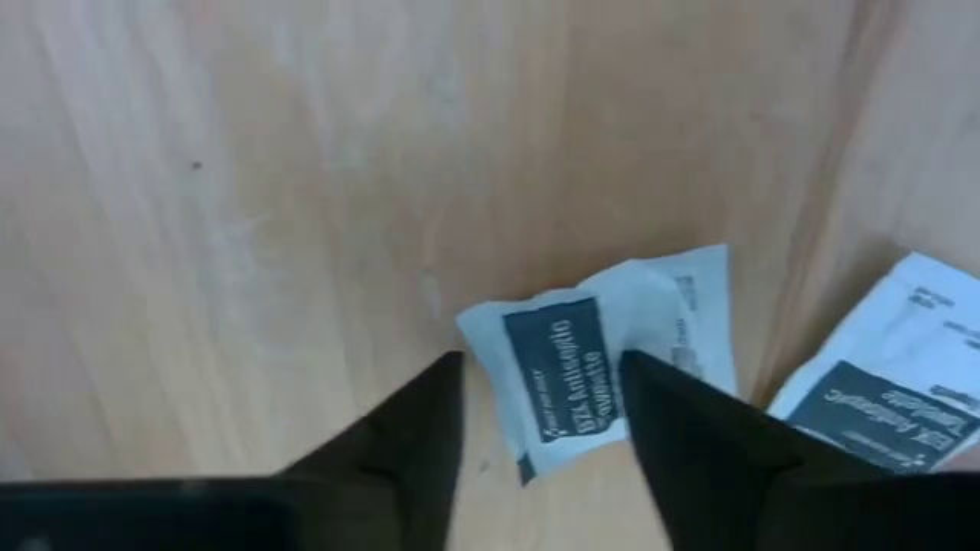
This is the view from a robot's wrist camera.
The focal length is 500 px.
Distance from the fingertips to the white packet at pixel (548,342): 0.9 cm.
